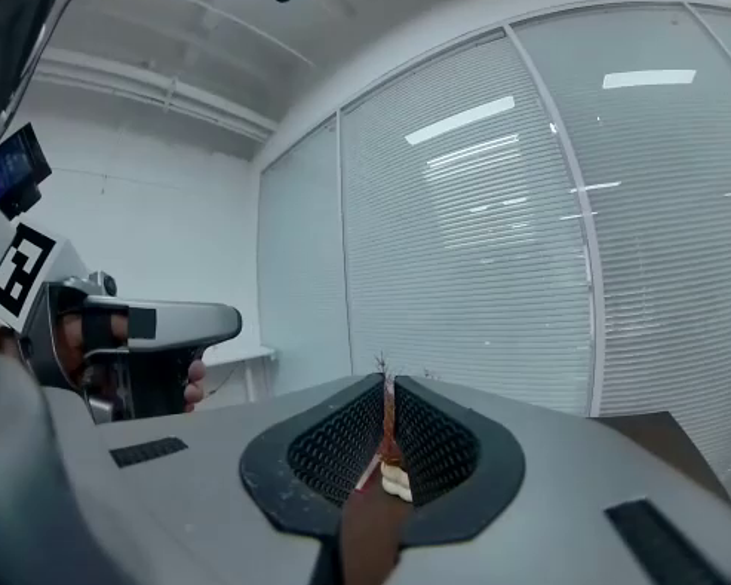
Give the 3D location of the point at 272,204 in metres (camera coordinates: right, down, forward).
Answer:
(-0.832, -0.753, 1.804)

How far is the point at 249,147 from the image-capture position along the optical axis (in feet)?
6.705

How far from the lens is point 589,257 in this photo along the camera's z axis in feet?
1.740

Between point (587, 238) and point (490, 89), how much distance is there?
0.760 meters

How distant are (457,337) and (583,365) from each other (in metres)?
0.482

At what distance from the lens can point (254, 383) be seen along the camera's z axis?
1.958 m

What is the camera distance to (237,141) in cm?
195.4

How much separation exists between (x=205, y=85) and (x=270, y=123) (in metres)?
0.930

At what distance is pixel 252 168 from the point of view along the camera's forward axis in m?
2.051

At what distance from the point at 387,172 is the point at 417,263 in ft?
1.650

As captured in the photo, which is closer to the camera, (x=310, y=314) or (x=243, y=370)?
(x=310, y=314)

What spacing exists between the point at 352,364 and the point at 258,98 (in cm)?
288.5

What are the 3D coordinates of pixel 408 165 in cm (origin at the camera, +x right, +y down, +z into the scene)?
(20.2, -60.9, 95.8)

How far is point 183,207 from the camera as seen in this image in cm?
160.7

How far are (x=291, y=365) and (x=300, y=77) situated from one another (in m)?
2.614

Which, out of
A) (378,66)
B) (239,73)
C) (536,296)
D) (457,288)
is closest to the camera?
(536,296)

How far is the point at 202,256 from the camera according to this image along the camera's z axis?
5.649 feet

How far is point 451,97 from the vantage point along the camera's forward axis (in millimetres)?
776

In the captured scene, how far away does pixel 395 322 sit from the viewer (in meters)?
1.057

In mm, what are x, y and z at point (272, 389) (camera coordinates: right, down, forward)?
(-843, 887, 1926)

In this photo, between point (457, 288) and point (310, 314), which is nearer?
point (457, 288)

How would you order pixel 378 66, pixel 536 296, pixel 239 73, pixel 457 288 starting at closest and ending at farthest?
pixel 536 296 < pixel 457 288 < pixel 378 66 < pixel 239 73

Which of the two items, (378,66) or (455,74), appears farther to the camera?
(378,66)
